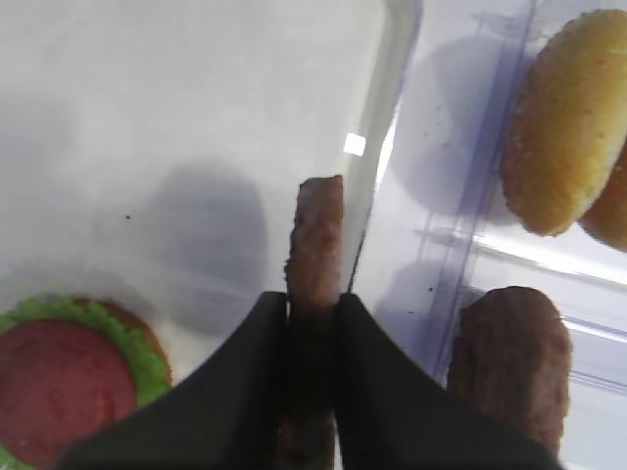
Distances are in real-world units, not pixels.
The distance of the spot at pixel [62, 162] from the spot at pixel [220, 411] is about 243 mm.
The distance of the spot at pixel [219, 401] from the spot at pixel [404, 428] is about 26 mm.
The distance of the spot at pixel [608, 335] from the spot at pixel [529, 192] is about 132 mm.
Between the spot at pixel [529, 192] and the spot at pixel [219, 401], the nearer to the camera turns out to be the spot at pixel [219, 401].
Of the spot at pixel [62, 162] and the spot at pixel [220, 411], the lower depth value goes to the spot at pixel [220, 411].
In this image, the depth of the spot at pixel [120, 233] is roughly 267 mm.
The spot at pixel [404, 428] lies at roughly 62 mm from the camera.
